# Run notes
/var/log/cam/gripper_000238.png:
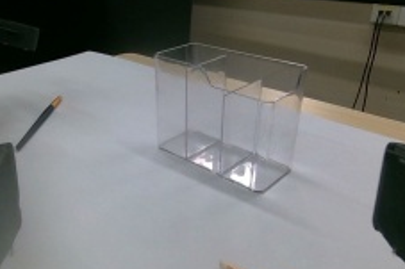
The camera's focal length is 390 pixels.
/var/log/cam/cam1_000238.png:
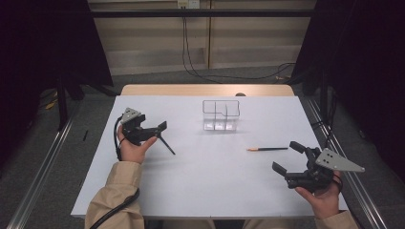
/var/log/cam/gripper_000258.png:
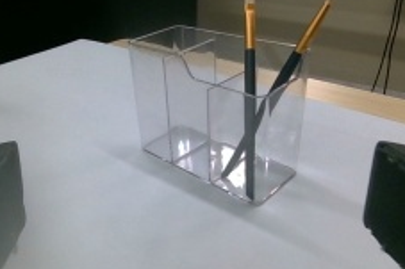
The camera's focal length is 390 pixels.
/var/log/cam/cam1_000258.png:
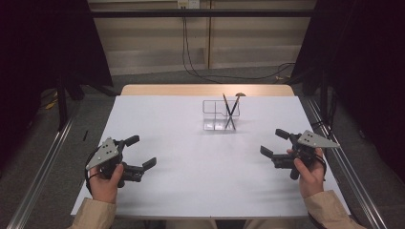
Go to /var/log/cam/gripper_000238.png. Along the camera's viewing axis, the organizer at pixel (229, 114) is 32.4 cm out.
